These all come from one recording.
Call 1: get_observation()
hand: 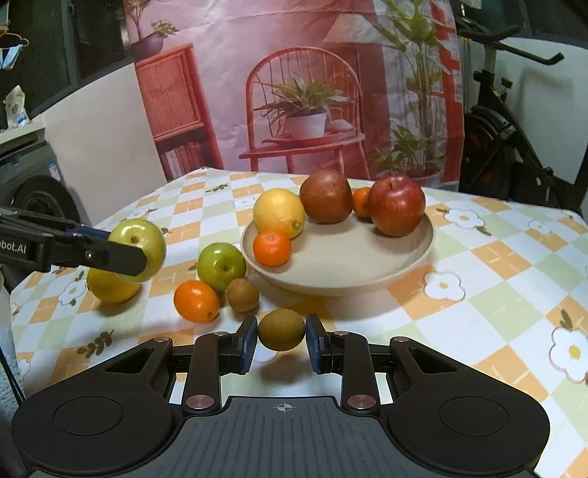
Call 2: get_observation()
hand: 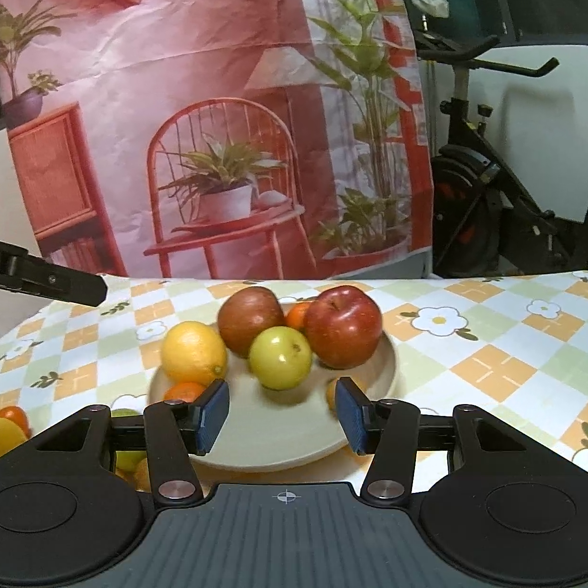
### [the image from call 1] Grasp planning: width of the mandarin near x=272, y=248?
Edge to edge, the mandarin near x=272, y=248 spans 36 millimetres.

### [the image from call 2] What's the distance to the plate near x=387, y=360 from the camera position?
Seen from the camera, the plate near x=387, y=360 lies at a depth of 260 millimetres.

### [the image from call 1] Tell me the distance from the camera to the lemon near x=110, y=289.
The depth of the lemon near x=110, y=289 is 240 millimetres.

